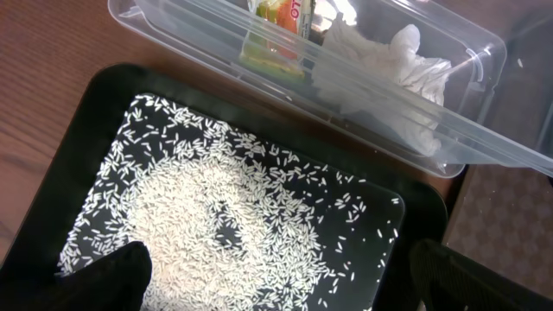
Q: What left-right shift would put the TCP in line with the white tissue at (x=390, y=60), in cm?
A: I'd say 8.6 centimeters to the right.
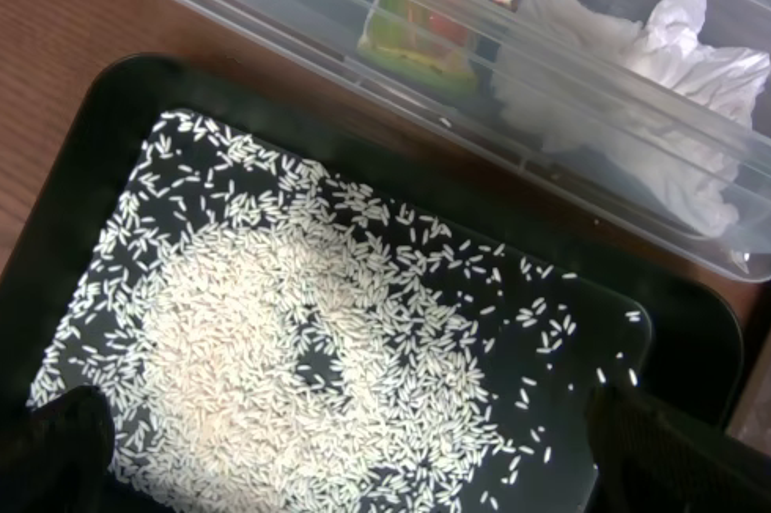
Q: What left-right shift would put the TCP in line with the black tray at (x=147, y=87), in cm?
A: I'd say 8.4 centimeters to the left.
